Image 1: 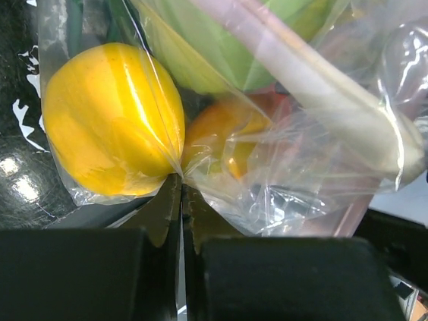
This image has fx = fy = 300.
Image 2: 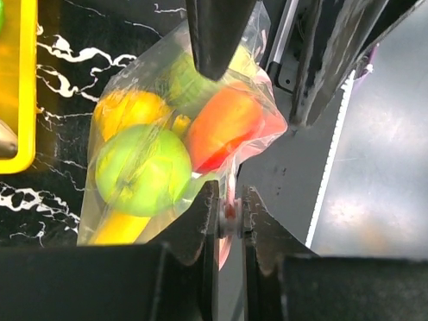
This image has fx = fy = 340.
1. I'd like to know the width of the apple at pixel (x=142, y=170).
About 7.8 cm
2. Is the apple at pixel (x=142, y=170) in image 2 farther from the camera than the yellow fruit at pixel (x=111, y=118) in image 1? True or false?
True
